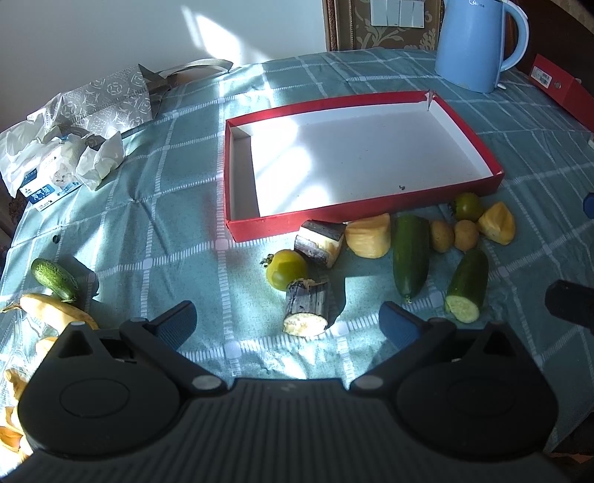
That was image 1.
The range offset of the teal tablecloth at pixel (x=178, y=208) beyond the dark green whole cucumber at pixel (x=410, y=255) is 3.7 in.
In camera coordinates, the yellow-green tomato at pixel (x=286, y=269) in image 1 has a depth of 8.6 in.
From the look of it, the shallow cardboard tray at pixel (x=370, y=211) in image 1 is 10.0 in from the camera.
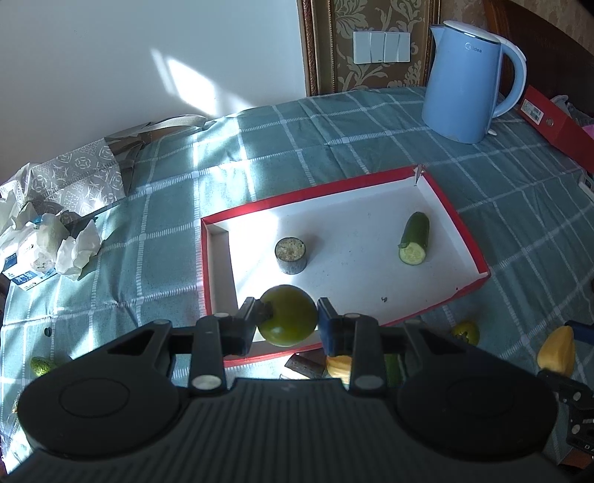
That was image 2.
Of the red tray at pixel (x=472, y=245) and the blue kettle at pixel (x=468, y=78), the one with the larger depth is the blue kettle.
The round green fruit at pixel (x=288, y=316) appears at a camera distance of 5.3 in.
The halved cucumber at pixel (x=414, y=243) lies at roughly 11.3 in from the camera.
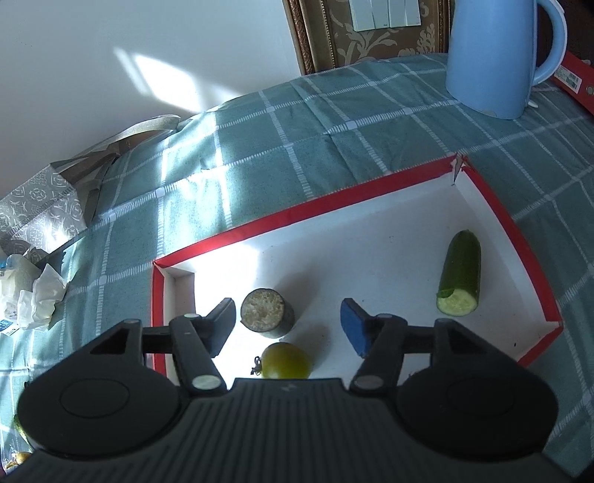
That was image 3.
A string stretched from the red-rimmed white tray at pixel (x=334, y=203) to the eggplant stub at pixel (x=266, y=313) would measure 4.4 in.
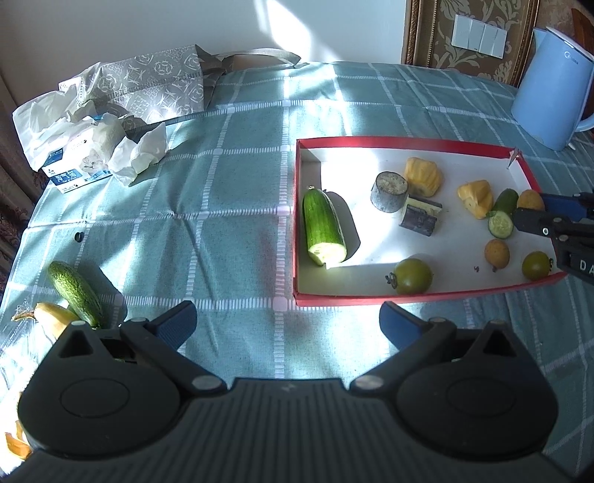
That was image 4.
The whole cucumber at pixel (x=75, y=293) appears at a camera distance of 8.8 in.
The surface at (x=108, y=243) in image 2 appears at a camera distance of 14.9 in.
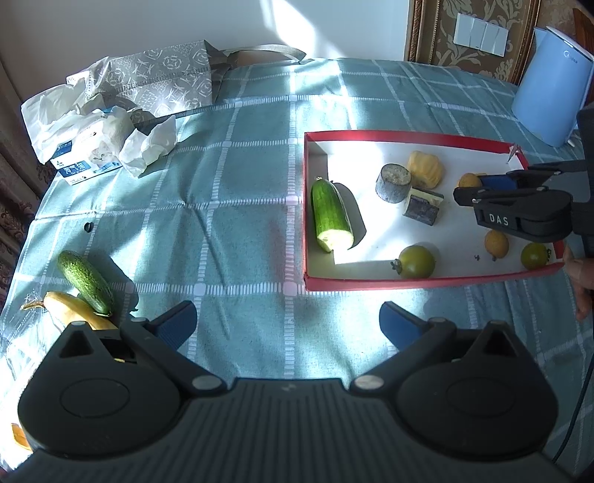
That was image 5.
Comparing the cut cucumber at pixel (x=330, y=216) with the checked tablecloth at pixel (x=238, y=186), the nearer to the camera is the cut cucumber.
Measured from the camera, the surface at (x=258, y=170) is 13.1 in away.
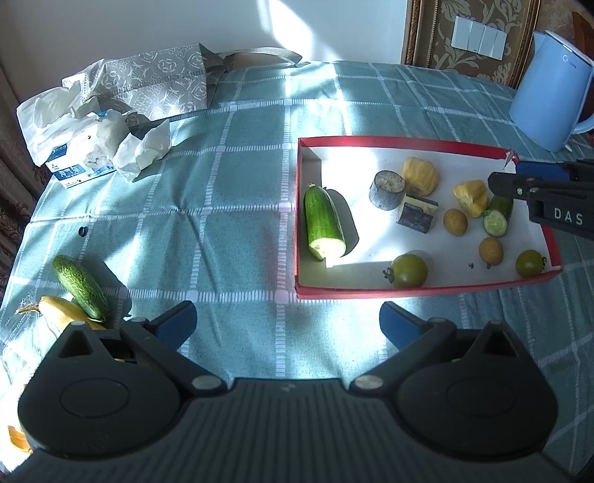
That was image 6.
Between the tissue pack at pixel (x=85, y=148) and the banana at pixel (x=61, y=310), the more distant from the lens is the tissue pack.
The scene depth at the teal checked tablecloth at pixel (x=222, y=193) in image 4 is 12.4 in.
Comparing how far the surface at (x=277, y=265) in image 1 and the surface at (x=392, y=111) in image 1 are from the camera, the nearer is the surface at (x=277, y=265) in image 1.
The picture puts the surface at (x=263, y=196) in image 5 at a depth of 12.2 in.
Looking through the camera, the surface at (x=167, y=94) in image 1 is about 20.7 in away.
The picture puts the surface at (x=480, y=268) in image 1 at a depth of 7.7 in.
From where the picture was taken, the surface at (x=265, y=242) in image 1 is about 10.6 in away.
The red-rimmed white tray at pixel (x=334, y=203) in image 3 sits 9.4 in from the camera.
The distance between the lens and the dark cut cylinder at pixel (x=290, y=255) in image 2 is 11.6 in.
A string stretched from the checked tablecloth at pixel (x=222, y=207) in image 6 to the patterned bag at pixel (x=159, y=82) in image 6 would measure 10.9 in.
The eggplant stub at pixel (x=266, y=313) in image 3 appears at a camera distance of 7.4 in.
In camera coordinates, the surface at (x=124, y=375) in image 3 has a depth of 2.3 in.
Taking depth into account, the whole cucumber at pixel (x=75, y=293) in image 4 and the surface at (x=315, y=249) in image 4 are 9.9 in apart.
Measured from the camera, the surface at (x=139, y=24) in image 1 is 19.5 in away.
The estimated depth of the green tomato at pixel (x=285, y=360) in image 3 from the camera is 6.4 in.
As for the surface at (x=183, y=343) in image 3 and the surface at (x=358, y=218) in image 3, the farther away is the surface at (x=358, y=218) in image 3.
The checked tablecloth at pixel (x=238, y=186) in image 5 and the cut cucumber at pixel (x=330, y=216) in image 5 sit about 5.1 in from each other.
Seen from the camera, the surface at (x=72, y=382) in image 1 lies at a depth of 1.9 in.
